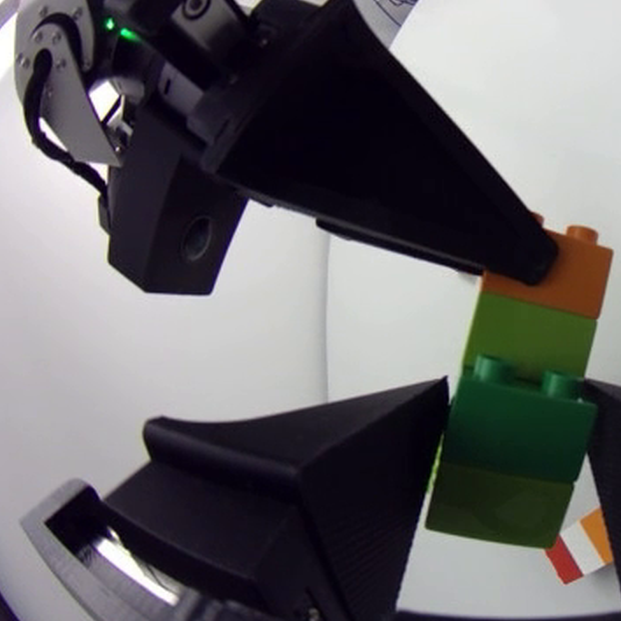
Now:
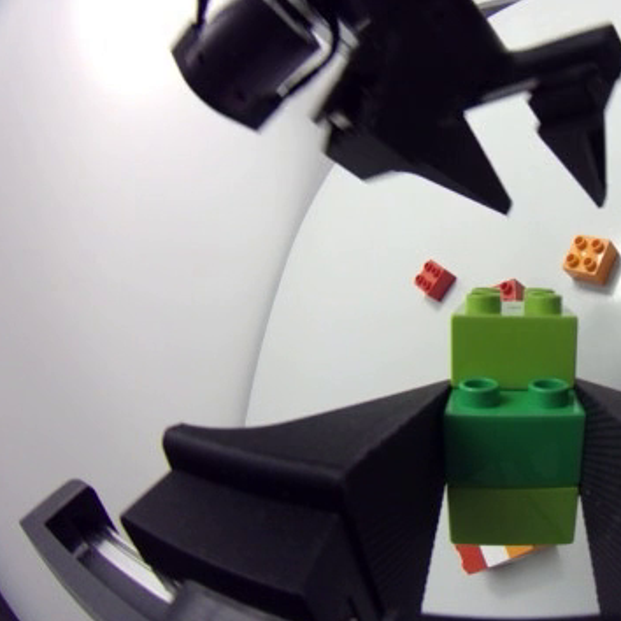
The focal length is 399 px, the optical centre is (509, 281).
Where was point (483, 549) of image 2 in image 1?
[574, 554]
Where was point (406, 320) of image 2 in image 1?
[448, 301]
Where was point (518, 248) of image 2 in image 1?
[539, 189]
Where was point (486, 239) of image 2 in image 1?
hidden
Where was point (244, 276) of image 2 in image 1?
[289, 302]
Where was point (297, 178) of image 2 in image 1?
hidden
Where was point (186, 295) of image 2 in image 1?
[237, 342]
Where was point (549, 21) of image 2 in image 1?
out of view
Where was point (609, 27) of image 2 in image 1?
out of view
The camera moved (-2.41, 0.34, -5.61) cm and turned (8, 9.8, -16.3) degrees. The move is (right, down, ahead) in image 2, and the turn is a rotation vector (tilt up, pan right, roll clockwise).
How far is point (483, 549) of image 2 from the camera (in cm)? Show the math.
Same point in image 1: (574, 554)
Lens distortion: too large to triangulate
Estimated depth ≈ 22.1 cm
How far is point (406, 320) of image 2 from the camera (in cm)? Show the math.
Same point in image 1: (448, 301)
Lens distortion: small
Corrected for the turn = (448, 301) rotated by (-8, -9.8, 16.3) degrees = (363, 330)
Parallax in x = 363 - 406 = -43 px
Pixels from centre = 363 - 509 = -146 px
Depth = (focal length × move right - pixels from centre × move ahead) / parallax = (399 × (-2.41) - (-146) × (-5.61)) / (-43) = (-961.59 - 819.06) / (-43) = -1780.65 / (-43) = 41.4 cm
